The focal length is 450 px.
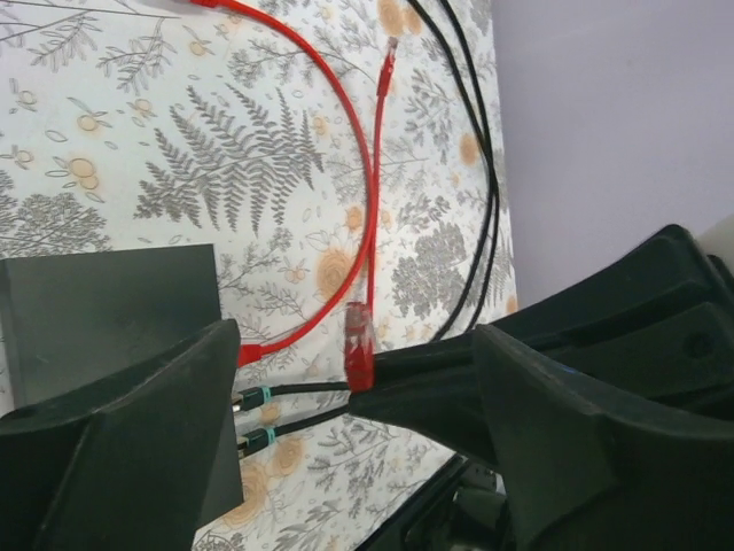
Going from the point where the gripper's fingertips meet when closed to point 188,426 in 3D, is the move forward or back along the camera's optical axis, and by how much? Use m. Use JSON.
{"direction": "back", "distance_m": 0.040}

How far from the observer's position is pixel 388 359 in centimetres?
16.7

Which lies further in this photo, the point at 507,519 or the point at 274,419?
the point at 507,519

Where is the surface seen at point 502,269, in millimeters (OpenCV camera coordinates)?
(200, -15, 621)

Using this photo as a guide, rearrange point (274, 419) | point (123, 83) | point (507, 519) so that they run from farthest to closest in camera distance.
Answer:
point (507, 519) → point (274, 419) → point (123, 83)

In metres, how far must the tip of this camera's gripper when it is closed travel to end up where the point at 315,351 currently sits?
0.210

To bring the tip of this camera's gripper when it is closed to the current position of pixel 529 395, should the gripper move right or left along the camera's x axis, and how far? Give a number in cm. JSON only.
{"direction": "right", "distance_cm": 4.1}

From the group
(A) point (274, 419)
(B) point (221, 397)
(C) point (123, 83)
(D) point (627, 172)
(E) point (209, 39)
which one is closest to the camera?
(B) point (221, 397)

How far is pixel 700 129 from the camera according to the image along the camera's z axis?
0.527 meters

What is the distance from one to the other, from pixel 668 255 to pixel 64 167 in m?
0.265

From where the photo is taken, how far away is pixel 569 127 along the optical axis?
2.013 ft

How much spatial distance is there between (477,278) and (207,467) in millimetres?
482

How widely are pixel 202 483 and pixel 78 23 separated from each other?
0.239 metres

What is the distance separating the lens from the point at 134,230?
0.818ft

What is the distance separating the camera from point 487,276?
0.575 metres

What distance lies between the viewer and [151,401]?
0.296 feet

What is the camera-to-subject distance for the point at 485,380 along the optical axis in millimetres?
137

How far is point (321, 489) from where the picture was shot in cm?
35.6

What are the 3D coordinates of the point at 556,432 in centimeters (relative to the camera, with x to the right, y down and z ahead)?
(3.9, 3.0, 8.9)

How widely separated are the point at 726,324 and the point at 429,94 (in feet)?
1.366

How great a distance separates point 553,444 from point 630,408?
0.059 ft

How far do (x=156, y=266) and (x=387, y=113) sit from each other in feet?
0.914

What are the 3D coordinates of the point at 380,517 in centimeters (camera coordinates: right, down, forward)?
(2.0, 21.8, 41.1)

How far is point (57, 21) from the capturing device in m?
0.222

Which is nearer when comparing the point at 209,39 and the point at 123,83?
the point at 123,83

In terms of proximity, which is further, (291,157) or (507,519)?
(507,519)

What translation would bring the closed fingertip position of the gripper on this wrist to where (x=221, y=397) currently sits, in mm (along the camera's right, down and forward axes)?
(-40, 18, -13)
